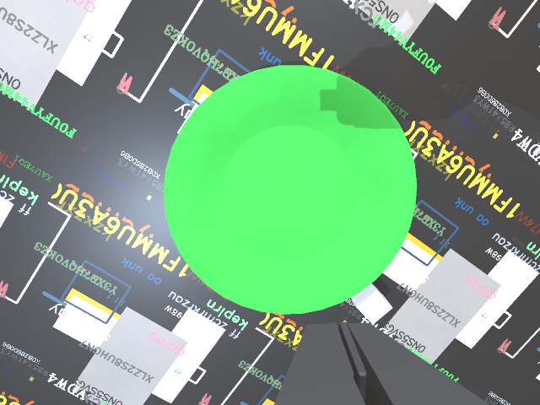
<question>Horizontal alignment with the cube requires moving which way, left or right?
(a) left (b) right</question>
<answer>b</answer>
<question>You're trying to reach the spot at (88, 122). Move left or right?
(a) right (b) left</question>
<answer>b</answer>
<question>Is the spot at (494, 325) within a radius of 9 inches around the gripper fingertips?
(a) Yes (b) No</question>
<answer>b</answer>
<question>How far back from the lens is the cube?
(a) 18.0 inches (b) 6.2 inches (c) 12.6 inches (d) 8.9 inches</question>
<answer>c</answer>
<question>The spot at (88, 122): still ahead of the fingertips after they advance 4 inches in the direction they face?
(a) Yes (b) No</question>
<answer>a</answer>
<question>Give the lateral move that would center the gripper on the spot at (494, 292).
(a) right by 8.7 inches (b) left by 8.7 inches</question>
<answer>a</answer>
